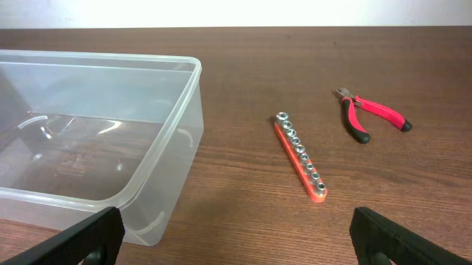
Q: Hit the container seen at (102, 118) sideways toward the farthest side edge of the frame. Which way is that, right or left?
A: Right.
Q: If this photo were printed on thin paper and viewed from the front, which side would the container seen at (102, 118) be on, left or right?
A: Left.
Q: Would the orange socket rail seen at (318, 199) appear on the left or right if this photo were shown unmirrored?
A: Right.
